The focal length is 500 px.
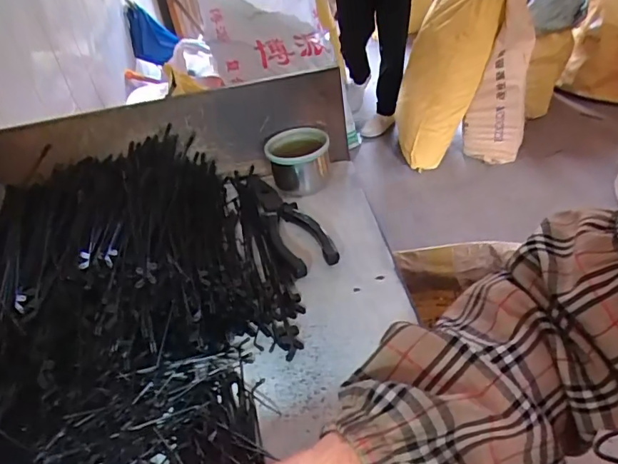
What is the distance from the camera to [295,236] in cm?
50.0

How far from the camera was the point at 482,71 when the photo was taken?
177.5 centimetres

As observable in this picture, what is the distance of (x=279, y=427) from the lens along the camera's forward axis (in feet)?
1.103

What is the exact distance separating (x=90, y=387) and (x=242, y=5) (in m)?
2.251

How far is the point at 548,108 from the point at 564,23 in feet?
1.215

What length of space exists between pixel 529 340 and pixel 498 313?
0.92 inches

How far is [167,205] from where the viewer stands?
1.612 ft

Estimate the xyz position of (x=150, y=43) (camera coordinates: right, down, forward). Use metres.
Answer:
(-0.778, -0.925, 2.462)

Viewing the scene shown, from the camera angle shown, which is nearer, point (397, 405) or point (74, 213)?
point (397, 405)

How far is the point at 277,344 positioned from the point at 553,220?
0.708 feet

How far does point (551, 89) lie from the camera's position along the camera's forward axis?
2.251 metres

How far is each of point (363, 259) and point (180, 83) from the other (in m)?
1.007

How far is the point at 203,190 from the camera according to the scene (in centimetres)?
53.8

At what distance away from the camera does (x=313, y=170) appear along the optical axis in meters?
0.561

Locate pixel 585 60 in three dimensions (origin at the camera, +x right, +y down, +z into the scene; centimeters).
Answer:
(124.3, -77.2, 225.9)

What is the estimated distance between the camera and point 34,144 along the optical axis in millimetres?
560

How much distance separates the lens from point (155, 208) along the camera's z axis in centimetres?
47.5

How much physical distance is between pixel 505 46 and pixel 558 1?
77.2 centimetres

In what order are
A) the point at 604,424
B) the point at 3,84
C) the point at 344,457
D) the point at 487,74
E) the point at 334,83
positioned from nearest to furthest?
the point at 344,457, the point at 604,424, the point at 334,83, the point at 3,84, the point at 487,74

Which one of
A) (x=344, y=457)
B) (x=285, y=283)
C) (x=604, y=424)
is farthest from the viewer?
(x=285, y=283)

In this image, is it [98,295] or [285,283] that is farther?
[285,283]

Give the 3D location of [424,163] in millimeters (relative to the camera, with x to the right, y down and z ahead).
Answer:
(471, -281, 2053)

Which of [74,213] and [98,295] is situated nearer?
[98,295]
